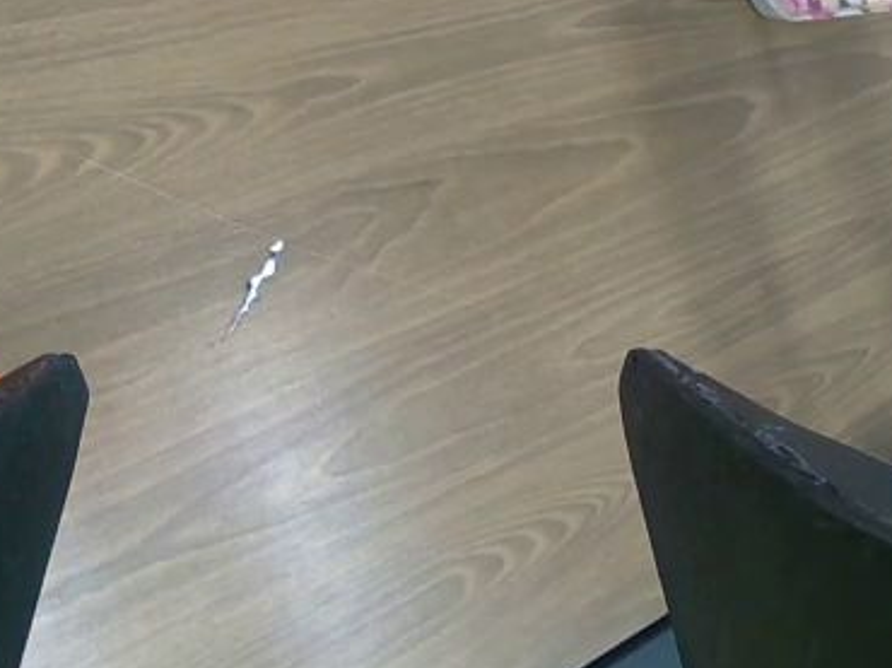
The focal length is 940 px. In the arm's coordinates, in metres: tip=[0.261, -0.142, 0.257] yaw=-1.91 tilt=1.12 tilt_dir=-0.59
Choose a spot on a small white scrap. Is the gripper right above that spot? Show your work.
Small white scrap: pixel (271, 264)
Going straight down, the gripper lands at: (70, 409)
Offset right in the image ≈ 0.084 m
Offset up in the image ≈ 0.063 m
Image right, in the arm's axes = (cos(yaw), sin(yaw)) = (cos(-1.91), sin(-1.91)) = (-0.333, -0.943)
Image up, in the arm's axes = (-sin(yaw), cos(yaw)) = (0.943, -0.333)
Move = offset right × image right + offset up × image up = 0.084 × (-0.333, -0.943) + 0.063 × (0.943, -0.333) = (0.031, -0.100) m
Goal = tip + move = (0.261, -0.142) + (0.031, -0.100) = (0.292, -0.242) m
Length of the move = √(0.031² + (-0.100)²) = 0.105 m
Lined up (within 0.02 m)? 0.105 ≥ 0.02, so no
